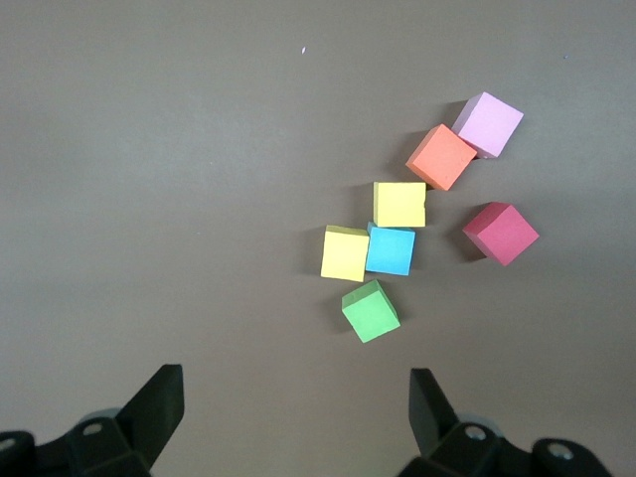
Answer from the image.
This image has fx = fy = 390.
Prompt: Say whether the light blue block seen at (390, 255) is left of the gripper. True or false?
Response: false

Prompt: My hand camera: how far up or down to the pink block seen at (502, 234) from my aim in inches?
Response: up: 1.7 inches

Prompt: how far away is the orange block seen at (442, 156) from the camera in this shot
I need it in inches.
Response: 19.7 inches

Prompt: To point directly at the orange block seen at (442, 156), which way does the arm need to shift in the wrist camera view, upward or downward?
Response: up

Prompt: What's the forward offset of the light blue block seen at (390, 255) from the fingertips along the tool axis in inches?
Response: 14.3 inches

